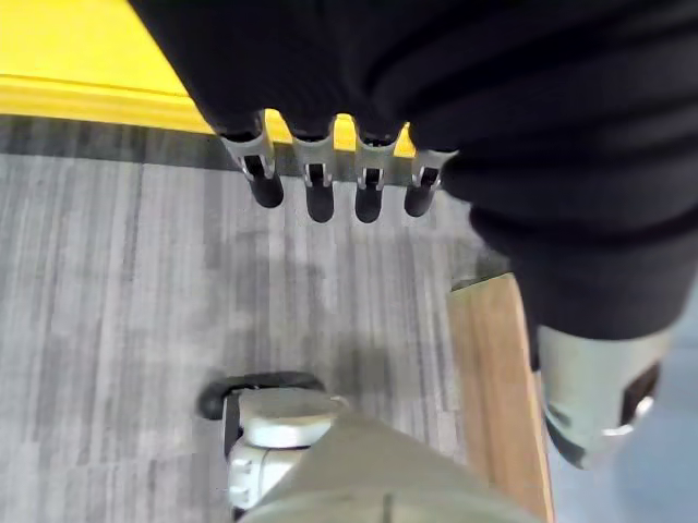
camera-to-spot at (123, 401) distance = 53 centimeters
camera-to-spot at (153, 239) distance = 57 centimeters
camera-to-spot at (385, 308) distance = 67 centimeters
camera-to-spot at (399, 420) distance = 65 centimeters
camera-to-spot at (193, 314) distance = 57 centimeters
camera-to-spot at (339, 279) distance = 65 centimeters
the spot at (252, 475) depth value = 29 centimeters
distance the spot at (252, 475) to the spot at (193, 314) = 36 centimeters
